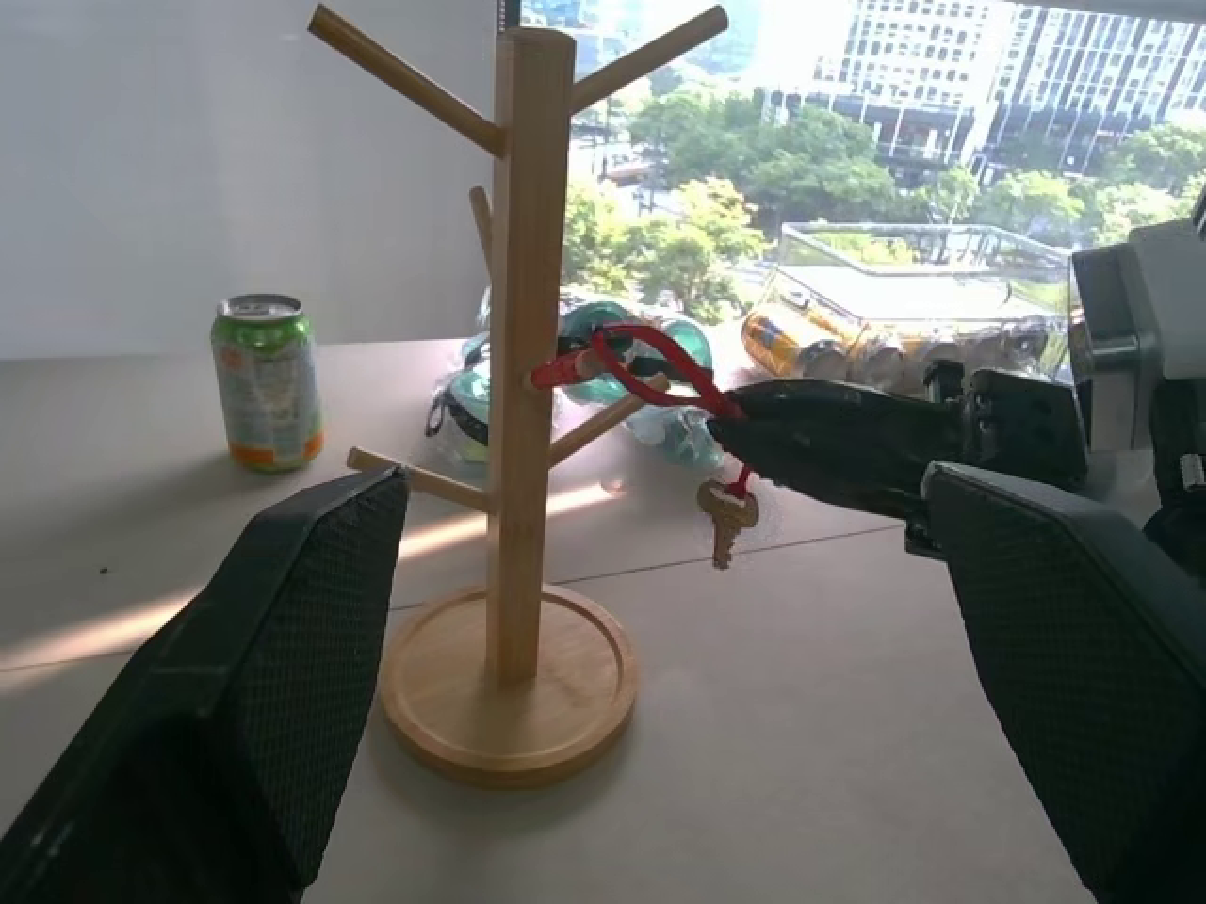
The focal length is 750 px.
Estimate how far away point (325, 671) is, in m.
0.073
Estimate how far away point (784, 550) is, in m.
0.458
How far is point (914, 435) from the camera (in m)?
0.216
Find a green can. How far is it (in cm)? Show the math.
Pixel: (266, 383)
Edge pixels: (257, 295), (276, 471)
Size in pixels = sqrt((276 - 257)**2 + (471 - 295)**2) = 177 px
Actual size ~ 11.6 cm
Depth = focal length * actual size / size in pixels = 750 * 11.6 / 177 = 49.2 cm
